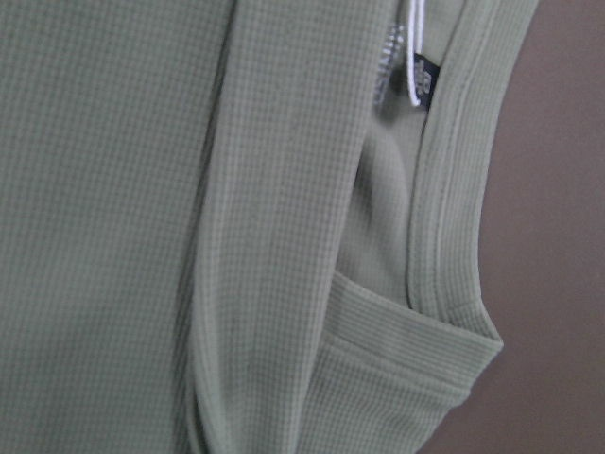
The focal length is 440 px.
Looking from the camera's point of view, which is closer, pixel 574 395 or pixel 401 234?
pixel 401 234

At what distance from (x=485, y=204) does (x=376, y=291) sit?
0.049 meters

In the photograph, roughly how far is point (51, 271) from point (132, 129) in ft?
0.146

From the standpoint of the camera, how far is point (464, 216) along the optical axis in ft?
0.488

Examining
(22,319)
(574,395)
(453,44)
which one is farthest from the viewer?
(574,395)

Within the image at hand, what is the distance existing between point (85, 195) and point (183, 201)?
2.6cm

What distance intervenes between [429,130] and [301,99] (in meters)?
0.045

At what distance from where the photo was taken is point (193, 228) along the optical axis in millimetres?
125

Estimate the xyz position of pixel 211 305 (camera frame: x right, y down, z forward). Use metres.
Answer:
(-0.026, 0.023, 0.123)

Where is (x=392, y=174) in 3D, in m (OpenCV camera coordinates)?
(0.028, -0.016, 0.138)

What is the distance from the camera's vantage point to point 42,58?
0.111 meters

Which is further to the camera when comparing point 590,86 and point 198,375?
point 590,86

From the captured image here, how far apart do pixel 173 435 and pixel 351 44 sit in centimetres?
12.6

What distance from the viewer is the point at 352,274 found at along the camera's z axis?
0.469 ft

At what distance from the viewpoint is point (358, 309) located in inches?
5.58

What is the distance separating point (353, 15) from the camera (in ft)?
0.404

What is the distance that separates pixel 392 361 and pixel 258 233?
0.063m

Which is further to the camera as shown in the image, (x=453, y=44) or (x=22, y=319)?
(x=453, y=44)

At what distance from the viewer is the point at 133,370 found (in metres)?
0.127

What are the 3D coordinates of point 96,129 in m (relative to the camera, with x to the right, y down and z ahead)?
(-0.055, -0.026, 0.117)

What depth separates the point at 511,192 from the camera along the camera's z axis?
15.3 cm

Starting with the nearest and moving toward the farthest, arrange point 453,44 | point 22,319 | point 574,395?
point 22,319 → point 453,44 → point 574,395

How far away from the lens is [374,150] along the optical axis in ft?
0.446
